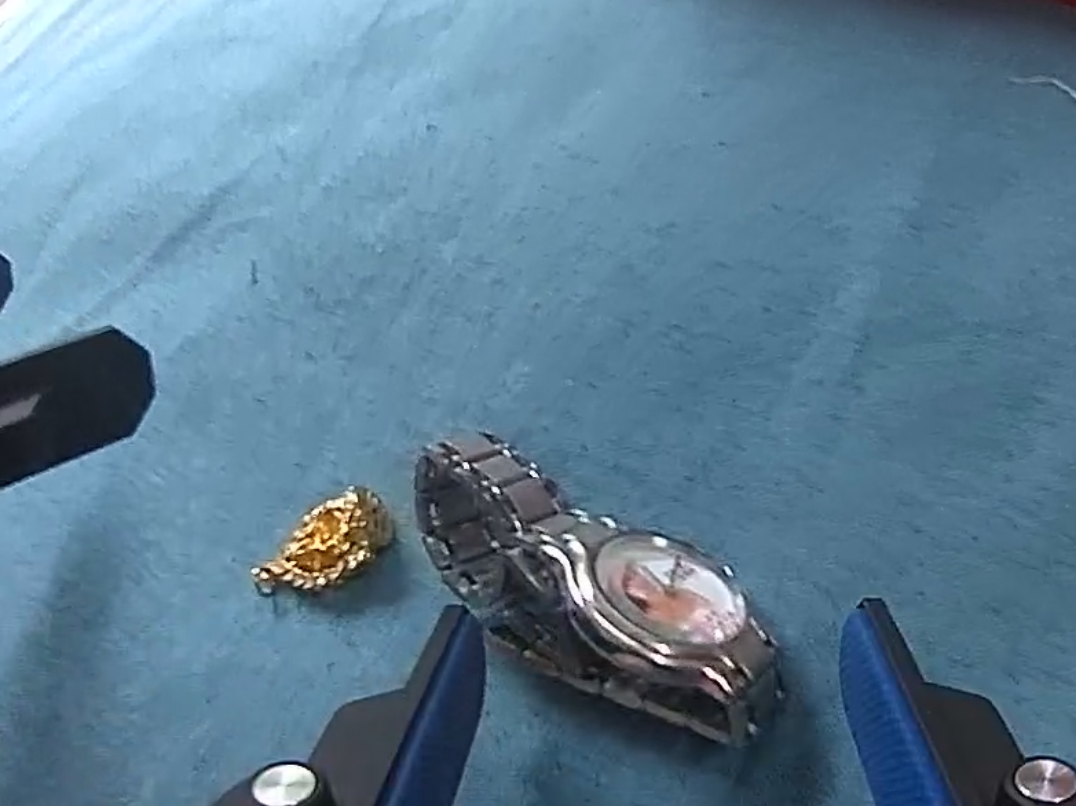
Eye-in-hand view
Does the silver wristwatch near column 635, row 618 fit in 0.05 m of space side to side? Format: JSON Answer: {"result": true}
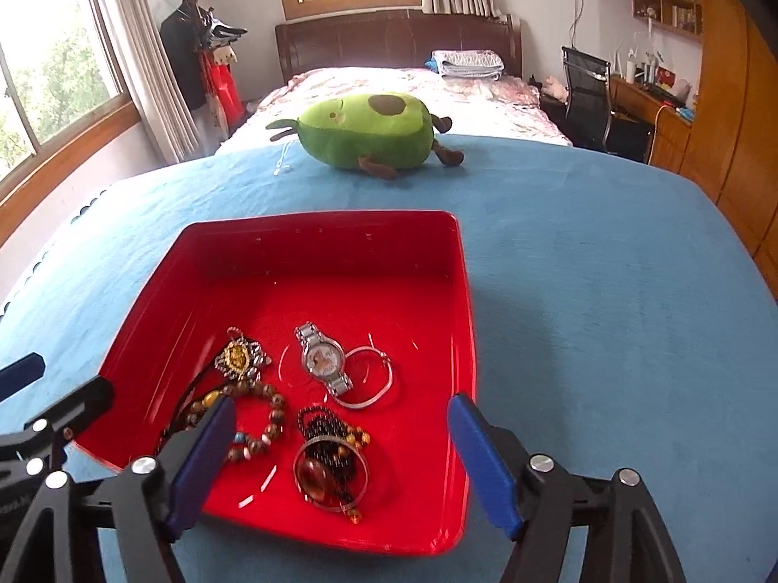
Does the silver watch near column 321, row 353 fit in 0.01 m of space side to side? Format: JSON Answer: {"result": false}
